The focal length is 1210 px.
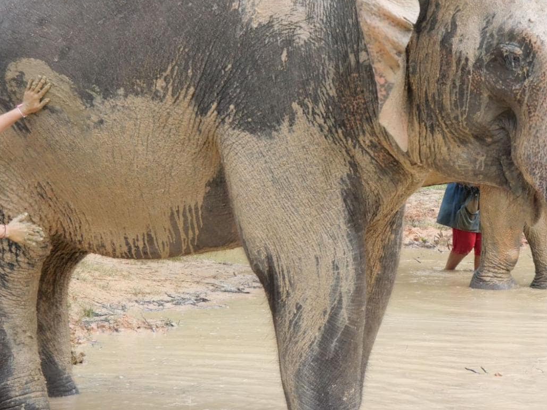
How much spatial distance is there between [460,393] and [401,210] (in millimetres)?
1489

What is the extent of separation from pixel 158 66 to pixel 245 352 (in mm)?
2784

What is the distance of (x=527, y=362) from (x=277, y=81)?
3.19 metres

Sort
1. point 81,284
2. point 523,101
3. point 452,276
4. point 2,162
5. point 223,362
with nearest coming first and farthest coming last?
point 523,101
point 2,162
point 223,362
point 81,284
point 452,276

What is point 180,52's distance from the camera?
5.07 metres

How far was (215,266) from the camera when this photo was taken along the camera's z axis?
10.4 metres

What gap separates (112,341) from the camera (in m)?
7.82

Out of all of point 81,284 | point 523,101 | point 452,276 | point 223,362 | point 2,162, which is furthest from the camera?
point 452,276

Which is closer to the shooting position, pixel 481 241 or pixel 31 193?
pixel 31 193

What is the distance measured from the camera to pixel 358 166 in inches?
194

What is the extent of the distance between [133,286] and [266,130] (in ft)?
15.4

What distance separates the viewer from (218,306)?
8.95 m

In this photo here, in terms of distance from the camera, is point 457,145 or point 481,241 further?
point 481,241

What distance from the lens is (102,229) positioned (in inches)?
220

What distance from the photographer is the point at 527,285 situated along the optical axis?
10338 mm

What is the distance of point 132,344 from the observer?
25.3 ft

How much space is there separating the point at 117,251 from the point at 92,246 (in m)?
0.16

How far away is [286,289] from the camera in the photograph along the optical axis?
4.97 metres

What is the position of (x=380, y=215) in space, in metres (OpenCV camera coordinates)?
(0.45, 0.05, 5.12)

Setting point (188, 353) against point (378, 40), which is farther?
point (188, 353)

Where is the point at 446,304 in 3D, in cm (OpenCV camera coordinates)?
(133, 77, 930)

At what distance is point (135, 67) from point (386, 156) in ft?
3.74

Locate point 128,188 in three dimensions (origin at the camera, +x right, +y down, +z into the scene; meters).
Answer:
(-0.64, -0.07, 5.35)
